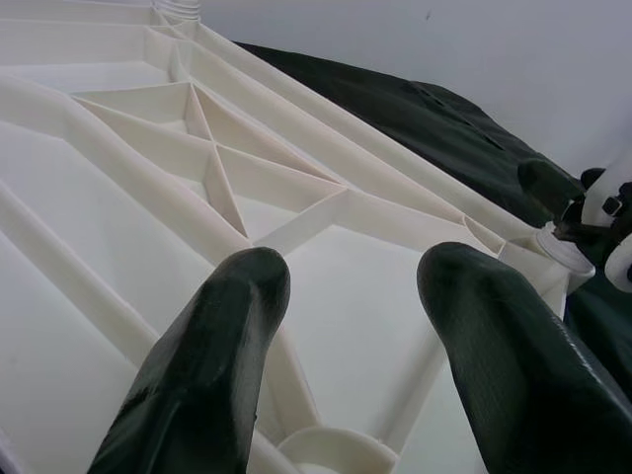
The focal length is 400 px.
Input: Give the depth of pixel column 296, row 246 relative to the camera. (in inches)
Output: ~8.1 in
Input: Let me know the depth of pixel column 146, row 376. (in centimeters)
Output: ~6.1 cm
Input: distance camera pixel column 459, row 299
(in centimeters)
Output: ~8.1 cm
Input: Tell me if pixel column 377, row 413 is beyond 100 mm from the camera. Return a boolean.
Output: True
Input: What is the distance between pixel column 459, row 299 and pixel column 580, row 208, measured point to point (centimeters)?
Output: ~23.3 cm
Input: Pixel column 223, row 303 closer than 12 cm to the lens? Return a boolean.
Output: True
